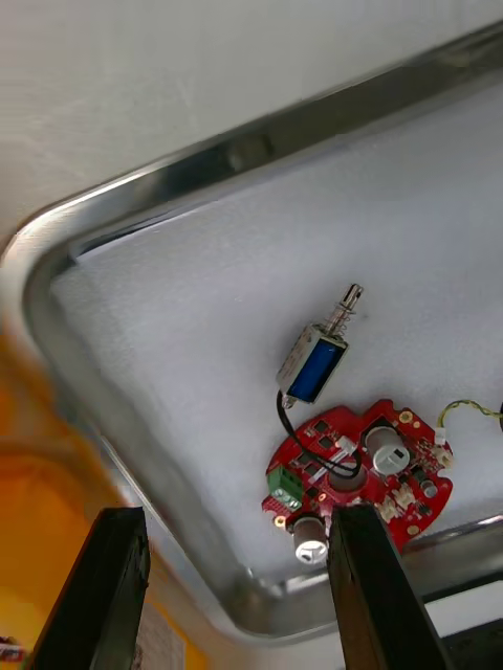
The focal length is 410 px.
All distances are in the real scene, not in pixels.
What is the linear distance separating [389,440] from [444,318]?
5.8cm

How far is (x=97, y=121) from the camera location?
0.135m

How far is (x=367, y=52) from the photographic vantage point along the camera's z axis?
5.28 inches

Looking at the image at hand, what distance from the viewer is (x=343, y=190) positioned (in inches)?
5.95

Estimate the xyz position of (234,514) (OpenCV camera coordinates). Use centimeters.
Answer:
(-0.4, 10.0, 21.6)

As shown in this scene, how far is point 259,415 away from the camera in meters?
0.190

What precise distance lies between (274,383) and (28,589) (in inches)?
5.09

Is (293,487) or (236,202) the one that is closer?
(236,202)

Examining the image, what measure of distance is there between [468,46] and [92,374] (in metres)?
0.166

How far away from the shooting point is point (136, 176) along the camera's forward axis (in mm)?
117

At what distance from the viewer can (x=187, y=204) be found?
0.485ft

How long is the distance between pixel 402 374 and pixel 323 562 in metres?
0.128

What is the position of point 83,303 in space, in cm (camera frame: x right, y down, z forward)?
(-6.1, -0.8, 15.9)

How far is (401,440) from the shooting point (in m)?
0.183

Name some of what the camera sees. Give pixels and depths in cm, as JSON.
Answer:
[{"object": "round red circuit board", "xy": [355, 475], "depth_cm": 20.4}, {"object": "metal tray", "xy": [211, 157], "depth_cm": 11.8}]

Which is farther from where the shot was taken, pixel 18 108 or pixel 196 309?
pixel 196 309

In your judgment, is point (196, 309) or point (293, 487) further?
point (293, 487)

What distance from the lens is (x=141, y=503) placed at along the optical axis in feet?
0.571
